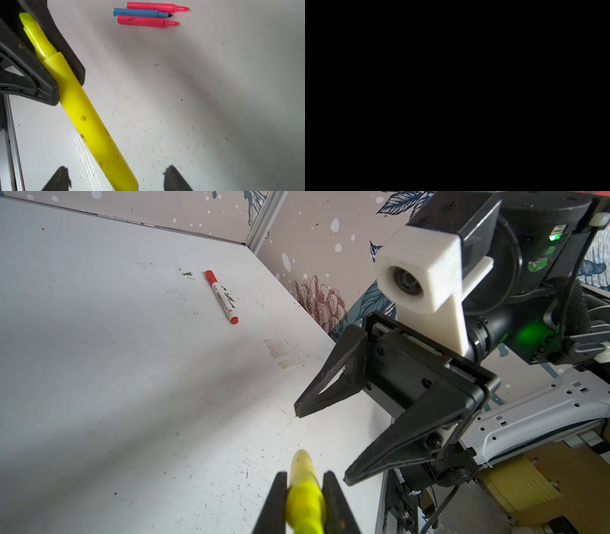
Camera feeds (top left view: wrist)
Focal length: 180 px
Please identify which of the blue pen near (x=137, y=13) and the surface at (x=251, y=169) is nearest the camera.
the surface at (x=251, y=169)
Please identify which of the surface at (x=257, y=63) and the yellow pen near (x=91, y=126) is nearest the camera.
the yellow pen near (x=91, y=126)
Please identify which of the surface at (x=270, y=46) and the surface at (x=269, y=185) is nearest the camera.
the surface at (x=269, y=185)
